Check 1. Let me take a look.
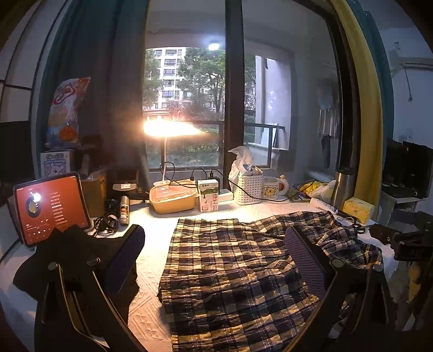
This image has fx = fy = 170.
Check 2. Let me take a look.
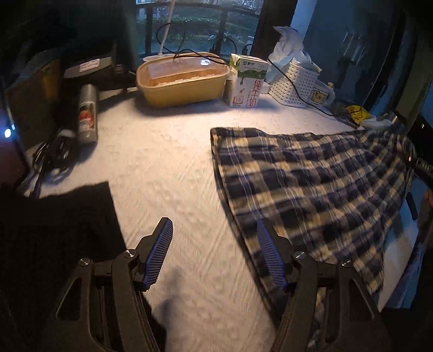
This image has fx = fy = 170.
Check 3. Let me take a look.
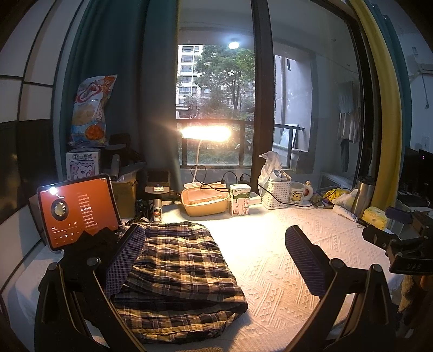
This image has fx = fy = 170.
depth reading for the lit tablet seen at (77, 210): 13.0 inches
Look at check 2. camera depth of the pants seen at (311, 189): 7.6 inches
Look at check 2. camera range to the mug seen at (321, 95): 13.9 inches
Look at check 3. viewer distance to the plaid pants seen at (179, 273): 10.3 inches
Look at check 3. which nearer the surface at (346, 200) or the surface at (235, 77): the surface at (346, 200)
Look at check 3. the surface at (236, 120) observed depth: 28.4 inches
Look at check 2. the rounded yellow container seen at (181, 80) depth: 9.0 inches
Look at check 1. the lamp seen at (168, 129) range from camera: 19.0 inches
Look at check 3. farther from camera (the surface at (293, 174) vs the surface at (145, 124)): the surface at (293, 174)
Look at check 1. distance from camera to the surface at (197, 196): 21.9 inches
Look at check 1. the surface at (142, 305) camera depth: 8.1 inches
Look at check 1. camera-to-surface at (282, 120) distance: 91.5 inches
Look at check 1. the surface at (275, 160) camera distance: 92.5 inches
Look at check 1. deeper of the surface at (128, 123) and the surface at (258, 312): the surface at (128, 123)
